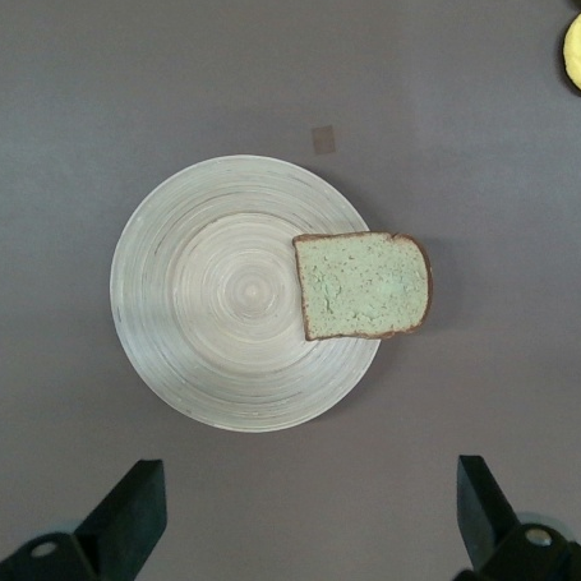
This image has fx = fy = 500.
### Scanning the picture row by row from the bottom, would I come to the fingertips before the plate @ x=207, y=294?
Yes

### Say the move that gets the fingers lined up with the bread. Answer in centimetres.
Right: 2.9 cm and up: 2.4 cm

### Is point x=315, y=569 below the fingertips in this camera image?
Yes

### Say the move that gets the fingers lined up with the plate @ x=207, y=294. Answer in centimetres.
Left: 14.8 cm and up: 1.1 cm

